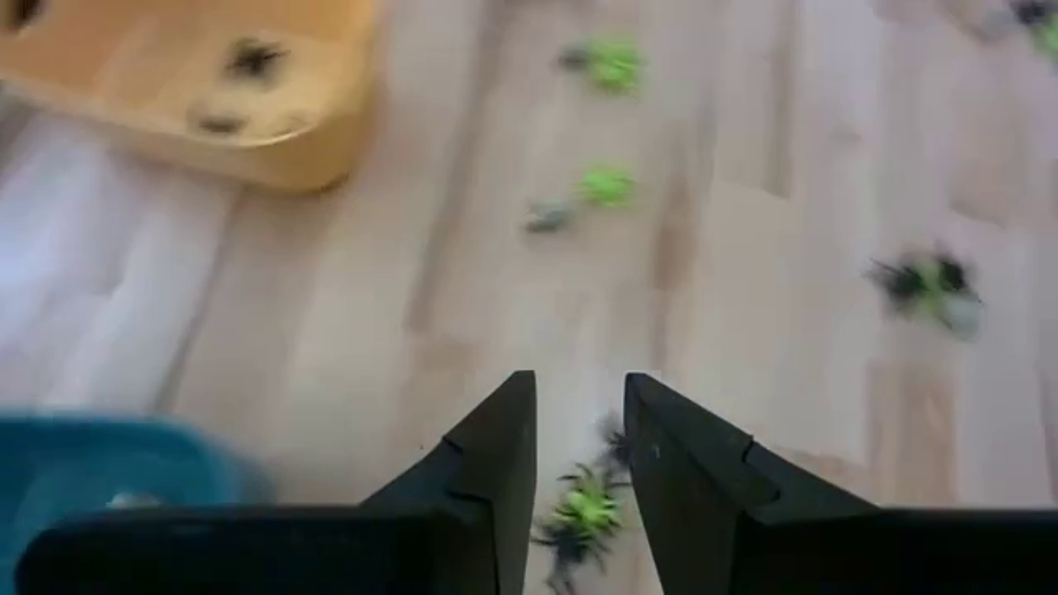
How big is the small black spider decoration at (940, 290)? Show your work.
True size ≈ 5.5 cm
Opposite edges: (875, 265), (981, 306)
Size in the image = √((981 - 875)² + (306 - 265)²) = 114 px
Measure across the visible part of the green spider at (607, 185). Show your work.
True size ≈ 2.7 cm
Opposite edges: (581, 185), (633, 185)
Size in the image = 633 - 581 = 52 px
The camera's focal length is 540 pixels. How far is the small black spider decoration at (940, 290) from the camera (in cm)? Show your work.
Distance = focal length × true size / size in the image = 540 × 5.5 / 114 = 26.1 cm
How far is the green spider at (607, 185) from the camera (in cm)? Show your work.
Distance = focal length × true size / size in the image = 540 × 2.7 / 52 = 28.0 cm
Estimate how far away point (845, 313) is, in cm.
26.2
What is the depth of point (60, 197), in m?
0.252
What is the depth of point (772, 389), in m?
0.248
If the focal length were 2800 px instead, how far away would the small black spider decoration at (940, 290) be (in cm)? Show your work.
Distance = focal length × true size / size in the image = 2800 × 5.5 / 114 = 135.1 cm
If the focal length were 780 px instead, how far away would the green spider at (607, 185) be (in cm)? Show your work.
Distance = focal length × true size / size in the image = 780 × 2.7 / 52 = 40.5 cm
